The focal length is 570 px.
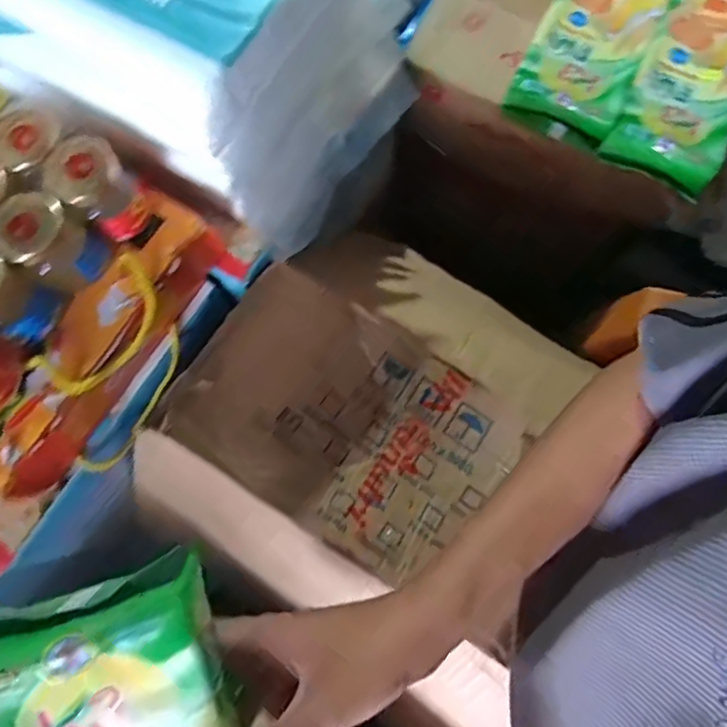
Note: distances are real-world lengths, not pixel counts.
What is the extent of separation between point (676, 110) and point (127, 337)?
55.6cm

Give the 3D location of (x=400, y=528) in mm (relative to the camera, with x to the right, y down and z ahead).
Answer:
(32, 132, 494)

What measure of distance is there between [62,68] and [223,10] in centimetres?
14.3

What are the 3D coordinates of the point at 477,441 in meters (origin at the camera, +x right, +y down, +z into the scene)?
(0.103, 0.065, 0.521)

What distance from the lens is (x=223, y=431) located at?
1.584 ft

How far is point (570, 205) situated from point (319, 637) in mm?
589

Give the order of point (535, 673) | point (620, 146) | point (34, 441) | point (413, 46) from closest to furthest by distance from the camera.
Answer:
point (535, 673) < point (34, 441) < point (620, 146) < point (413, 46)

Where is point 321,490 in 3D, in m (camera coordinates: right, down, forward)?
(-0.033, 0.101, 0.491)

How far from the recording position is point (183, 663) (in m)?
0.302

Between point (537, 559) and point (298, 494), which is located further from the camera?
point (298, 494)

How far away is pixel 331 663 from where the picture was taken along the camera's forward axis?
13.56 inches

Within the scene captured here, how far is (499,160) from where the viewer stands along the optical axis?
2.308ft

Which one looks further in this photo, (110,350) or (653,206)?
(653,206)

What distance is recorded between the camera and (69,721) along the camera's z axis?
0.998 feet

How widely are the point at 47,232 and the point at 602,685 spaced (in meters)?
0.433

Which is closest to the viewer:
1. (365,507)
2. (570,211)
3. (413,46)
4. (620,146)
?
(365,507)

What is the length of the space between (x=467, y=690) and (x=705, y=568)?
0.304 m

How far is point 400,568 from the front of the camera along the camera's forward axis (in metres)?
0.481

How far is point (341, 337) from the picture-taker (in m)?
0.520

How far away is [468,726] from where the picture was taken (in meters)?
0.519

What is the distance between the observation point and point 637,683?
0.294 metres

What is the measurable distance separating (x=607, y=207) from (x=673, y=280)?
0.425ft
